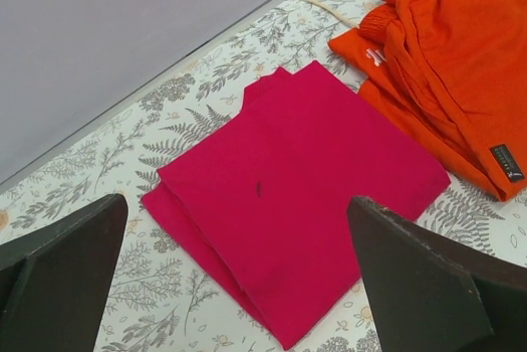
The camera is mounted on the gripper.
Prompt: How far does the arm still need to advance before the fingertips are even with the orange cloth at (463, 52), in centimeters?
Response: Close to 28.4 centimeters.

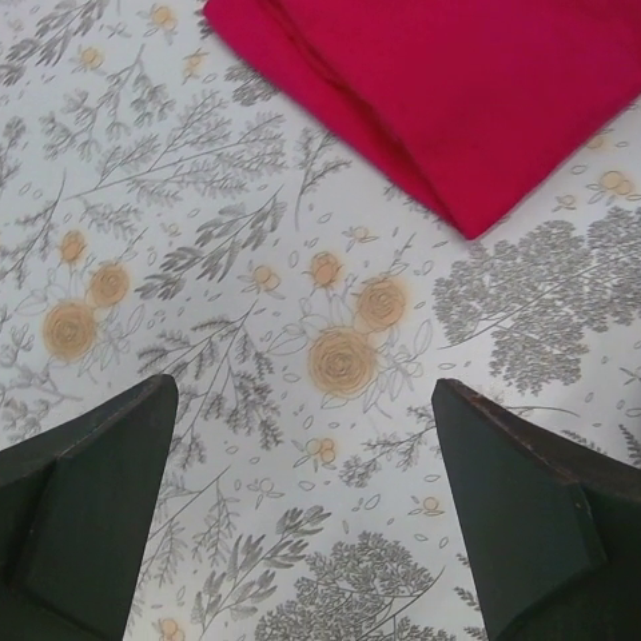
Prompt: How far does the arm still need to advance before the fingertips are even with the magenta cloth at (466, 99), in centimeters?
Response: Close to 18.9 centimeters.

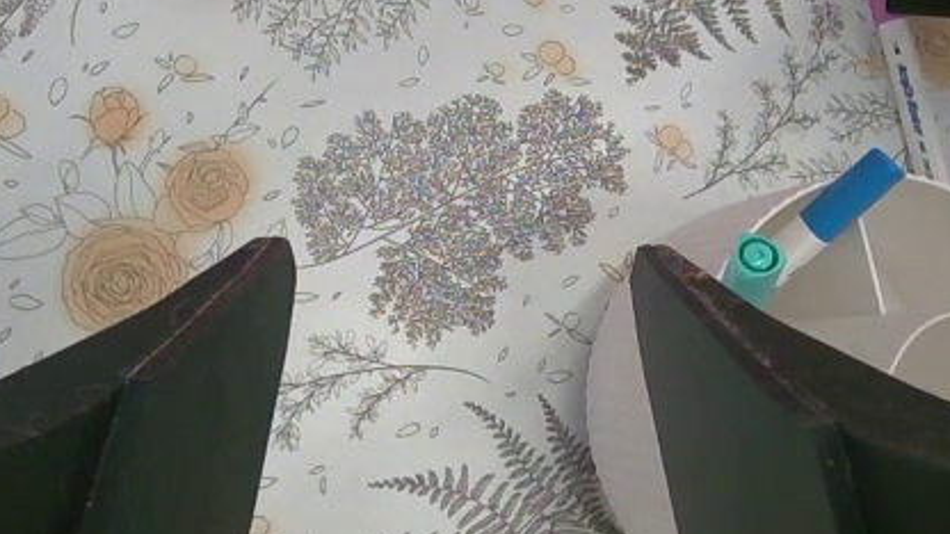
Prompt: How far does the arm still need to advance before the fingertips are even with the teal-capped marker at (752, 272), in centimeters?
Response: Close to 3.1 centimeters.

